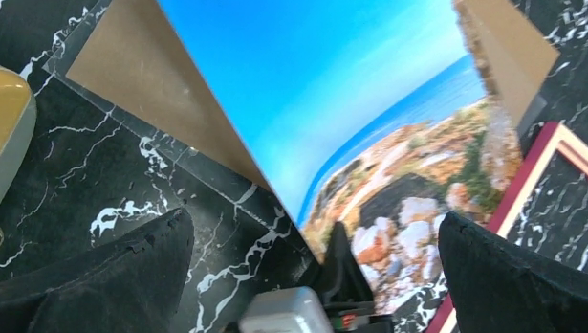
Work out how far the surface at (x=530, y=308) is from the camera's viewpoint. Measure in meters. 0.082
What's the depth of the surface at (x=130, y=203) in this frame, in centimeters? 36.4
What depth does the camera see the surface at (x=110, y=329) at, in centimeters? 9.4
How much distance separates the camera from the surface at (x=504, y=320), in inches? 3.7
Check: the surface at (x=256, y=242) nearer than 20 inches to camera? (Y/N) Y
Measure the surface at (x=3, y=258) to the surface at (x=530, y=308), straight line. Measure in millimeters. 389
